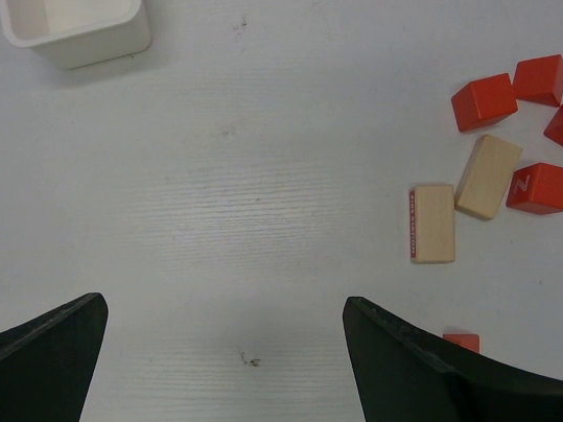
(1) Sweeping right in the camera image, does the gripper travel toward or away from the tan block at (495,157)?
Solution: Toward
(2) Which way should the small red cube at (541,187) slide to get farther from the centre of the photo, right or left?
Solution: Right
